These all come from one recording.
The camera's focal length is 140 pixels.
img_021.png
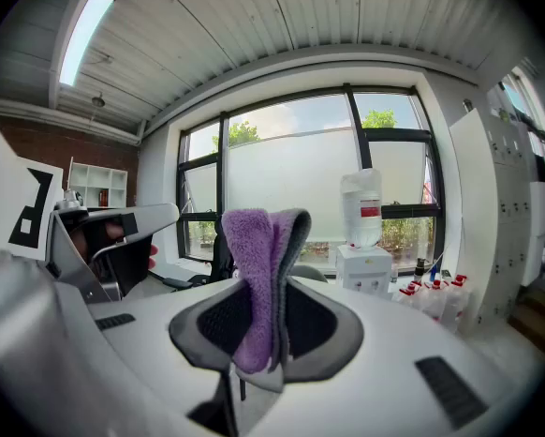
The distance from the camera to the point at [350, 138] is 1.21 m.
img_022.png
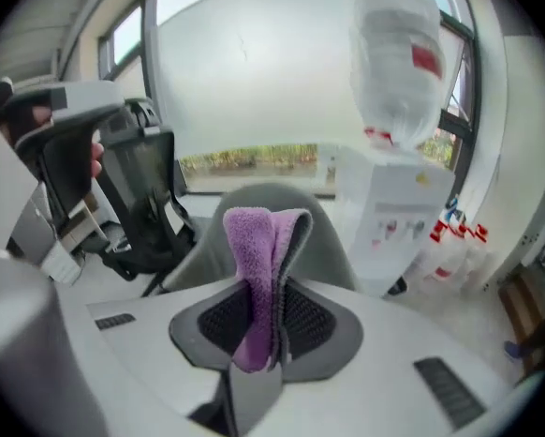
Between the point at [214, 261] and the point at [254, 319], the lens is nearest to the point at [254, 319].
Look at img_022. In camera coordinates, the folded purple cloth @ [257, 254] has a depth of 0.09 m.
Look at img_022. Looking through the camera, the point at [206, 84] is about 0.68 m away.
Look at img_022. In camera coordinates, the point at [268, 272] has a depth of 0.10 m.
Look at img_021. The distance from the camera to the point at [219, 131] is 1.63 m.
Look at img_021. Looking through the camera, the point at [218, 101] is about 1.37 m away.
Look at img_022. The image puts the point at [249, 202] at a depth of 0.31 m.
